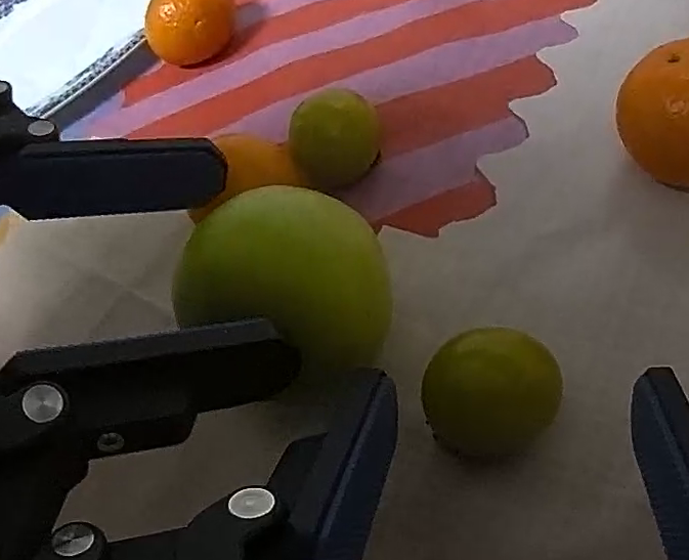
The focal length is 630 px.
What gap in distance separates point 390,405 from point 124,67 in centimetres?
22.6

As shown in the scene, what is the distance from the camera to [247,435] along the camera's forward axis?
155mm

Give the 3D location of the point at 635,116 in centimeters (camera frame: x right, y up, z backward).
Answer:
(7.6, 4.3, -15.0)

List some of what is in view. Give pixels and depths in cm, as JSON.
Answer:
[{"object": "small lime", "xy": [492, 391], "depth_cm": 12.0}, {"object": "plate", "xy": [24, 33], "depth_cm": 34.7}]

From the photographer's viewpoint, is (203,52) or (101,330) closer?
(101,330)

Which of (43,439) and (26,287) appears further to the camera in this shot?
(26,287)

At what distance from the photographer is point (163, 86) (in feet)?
0.847

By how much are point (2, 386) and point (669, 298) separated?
0.146 meters

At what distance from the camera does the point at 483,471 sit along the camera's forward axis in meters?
0.133

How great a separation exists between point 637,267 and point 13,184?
0.156 meters

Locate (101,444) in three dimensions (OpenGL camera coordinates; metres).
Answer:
(-0.042, -0.027, -0.098)

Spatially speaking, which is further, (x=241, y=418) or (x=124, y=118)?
(x=124, y=118)

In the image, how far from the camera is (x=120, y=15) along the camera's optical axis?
1.010 feet

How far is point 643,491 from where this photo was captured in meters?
0.119

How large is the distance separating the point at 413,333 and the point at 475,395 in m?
0.039

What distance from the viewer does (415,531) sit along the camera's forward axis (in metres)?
0.130

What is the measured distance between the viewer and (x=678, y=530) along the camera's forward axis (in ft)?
0.254

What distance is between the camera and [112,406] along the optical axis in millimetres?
100
